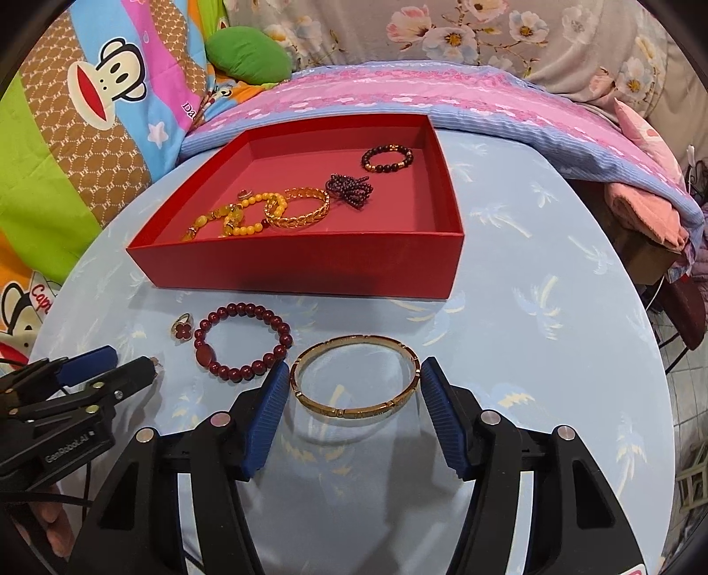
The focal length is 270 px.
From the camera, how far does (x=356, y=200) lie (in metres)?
0.225

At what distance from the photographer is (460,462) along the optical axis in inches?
2.53

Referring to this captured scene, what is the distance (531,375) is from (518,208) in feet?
0.530

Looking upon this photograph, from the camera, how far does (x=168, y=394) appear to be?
13.7 cm

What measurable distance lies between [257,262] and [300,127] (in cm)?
23.8

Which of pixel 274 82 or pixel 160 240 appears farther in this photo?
pixel 274 82

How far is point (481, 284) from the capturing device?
0.163 m

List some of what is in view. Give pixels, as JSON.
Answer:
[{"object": "green cushion", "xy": [248, 55]}, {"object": "cartoon monkey blanket", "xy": [102, 89]}, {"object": "gold bangle", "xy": [354, 376]}, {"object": "gold ring", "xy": [182, 330]}, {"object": "dark red bead bracelet", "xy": [244, 343]}]

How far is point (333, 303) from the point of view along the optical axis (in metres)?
0.167

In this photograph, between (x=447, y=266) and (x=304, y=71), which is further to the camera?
(x=304, y=71)

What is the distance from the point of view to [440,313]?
0.155 m

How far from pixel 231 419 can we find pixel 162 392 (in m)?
0.110

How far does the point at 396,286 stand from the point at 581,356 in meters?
0.126

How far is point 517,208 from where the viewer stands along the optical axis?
210 mm

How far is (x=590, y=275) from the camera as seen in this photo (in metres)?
0.157

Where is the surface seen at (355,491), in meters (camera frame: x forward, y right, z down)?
(0.101, 0.000, 0.087)

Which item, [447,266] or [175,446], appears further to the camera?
[447,266]

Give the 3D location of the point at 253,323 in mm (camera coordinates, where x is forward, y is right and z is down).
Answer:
(165, -65, 16)
